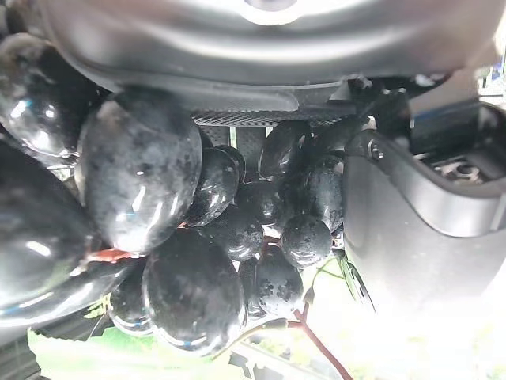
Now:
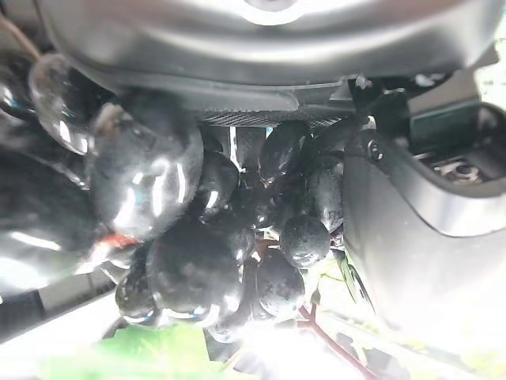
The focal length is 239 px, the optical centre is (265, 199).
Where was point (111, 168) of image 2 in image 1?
moved
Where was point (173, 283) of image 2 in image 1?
moved
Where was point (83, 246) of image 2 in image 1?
on the gripper
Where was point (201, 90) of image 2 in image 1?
on the gripper
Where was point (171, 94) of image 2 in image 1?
on the gripper
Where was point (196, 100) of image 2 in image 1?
on the gripper
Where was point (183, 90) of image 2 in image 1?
on the gripper
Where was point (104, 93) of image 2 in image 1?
on the gripper
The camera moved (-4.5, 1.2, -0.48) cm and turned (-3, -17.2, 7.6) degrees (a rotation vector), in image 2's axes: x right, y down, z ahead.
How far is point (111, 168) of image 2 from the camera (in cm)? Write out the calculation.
In image 1: it moved, so can't triangulate
Estimated depth ≈ 6.1 cm
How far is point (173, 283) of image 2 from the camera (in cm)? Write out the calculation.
In image 1: it moved, so can't triangulate
Estimated depth ≈ 7.1 cm
